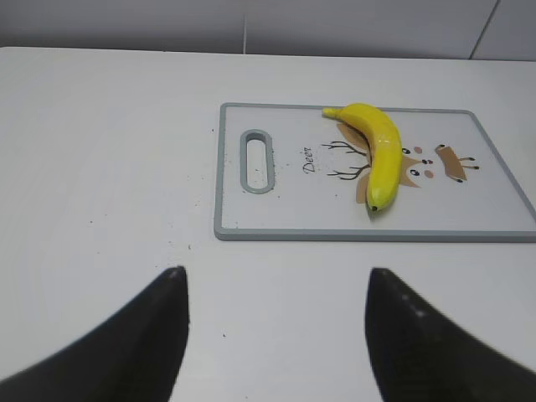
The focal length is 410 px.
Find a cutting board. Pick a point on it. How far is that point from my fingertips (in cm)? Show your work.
Where the fingertips would meet: at (277, 300), depth ≈ 12.0 cm
Cutting board: at (251, 228), depth ≈ 42.7 cm
Forward = object depth - fingertip depth = 42.7 - 12.0 = 30.7 cm
Right of the fingertips ≈ -2.2 cm
Down from the fingertips ≈ 0.8 cm
Total distance = √(forward² + right² + down²) = √(30.7² + (-2.2)² + 0.8²) = 30.8 cm
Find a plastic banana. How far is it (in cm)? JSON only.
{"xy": [378, 156], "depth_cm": 47.2}
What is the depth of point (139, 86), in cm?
57.6
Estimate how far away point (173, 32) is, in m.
0.648
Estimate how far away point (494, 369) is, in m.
0.071
